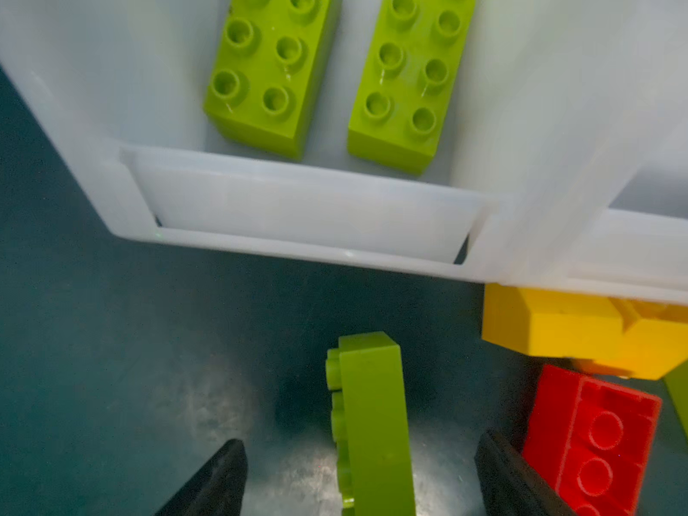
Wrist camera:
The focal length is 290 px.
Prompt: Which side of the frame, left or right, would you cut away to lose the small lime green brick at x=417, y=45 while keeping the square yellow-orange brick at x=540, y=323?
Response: left

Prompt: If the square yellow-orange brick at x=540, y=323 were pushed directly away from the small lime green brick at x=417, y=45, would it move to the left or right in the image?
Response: right

